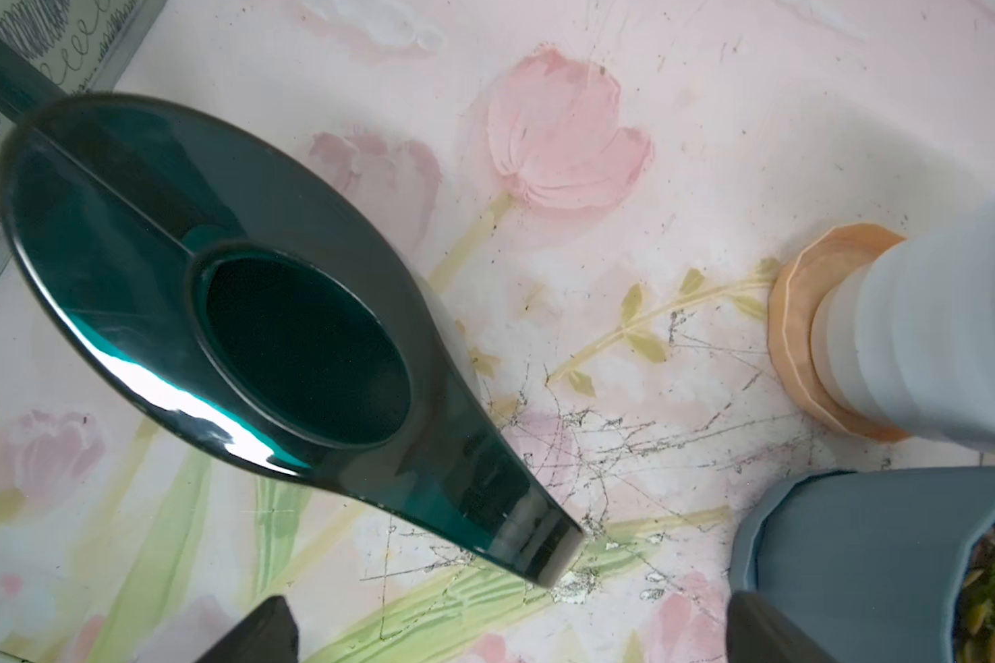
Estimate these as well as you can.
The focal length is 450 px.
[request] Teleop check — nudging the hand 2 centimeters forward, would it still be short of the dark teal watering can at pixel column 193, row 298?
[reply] Yes
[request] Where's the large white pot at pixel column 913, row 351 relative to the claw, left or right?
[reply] Right
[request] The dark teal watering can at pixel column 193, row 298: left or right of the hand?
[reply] Left
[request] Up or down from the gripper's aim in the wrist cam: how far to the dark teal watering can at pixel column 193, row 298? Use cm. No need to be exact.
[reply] Up by 5 centimeters
